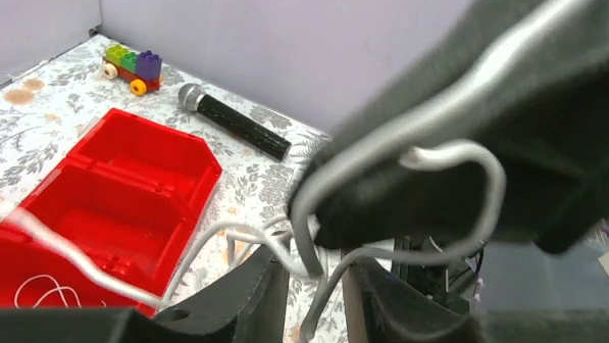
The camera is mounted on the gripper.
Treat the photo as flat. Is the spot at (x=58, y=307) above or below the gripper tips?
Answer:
The spot at (x=58, y=307) appears below the gripper tips in the photo.
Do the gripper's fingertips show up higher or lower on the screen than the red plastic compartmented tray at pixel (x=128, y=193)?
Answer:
In the photo, the gripper's fingertips appear lower than the red plastic compartmented tray at pixel (x=128, y=193).
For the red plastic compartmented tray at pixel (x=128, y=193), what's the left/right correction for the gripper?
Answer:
Roughly 24.9 centimetres left.
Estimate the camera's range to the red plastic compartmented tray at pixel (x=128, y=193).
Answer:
Its depth is about 51.9 centimetres.
